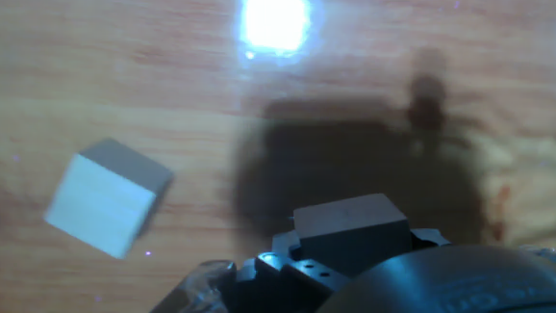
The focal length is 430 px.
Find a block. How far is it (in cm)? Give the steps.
Location: (113, 184)
Endpoints: (84, 241), (131, 149)
Size in the image = sqrt((131 - 84)^2 + (241 - 149)^2) = 103 px
Physical size: about 7.9 cm
Distance = focal length * physical size / size in the image = 430 * 7.9 / 103 = 33.0 cm
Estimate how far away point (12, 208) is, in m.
0.38
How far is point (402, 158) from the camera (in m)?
0.36
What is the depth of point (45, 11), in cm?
34.6
